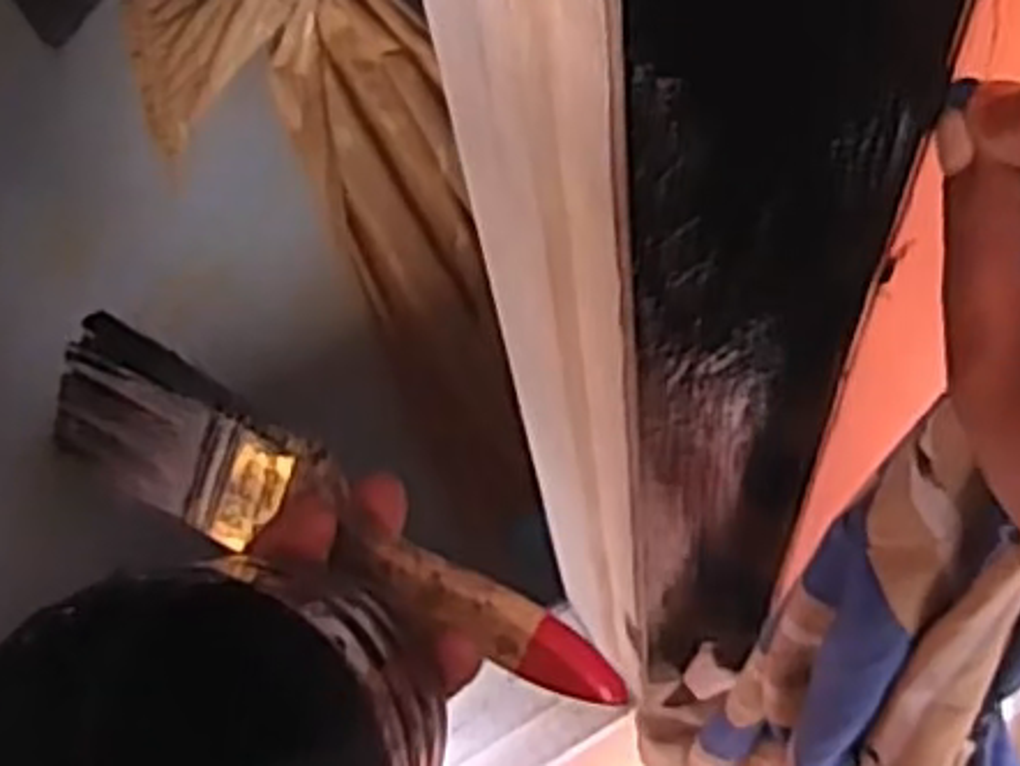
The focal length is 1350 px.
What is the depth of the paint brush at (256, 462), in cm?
36.5
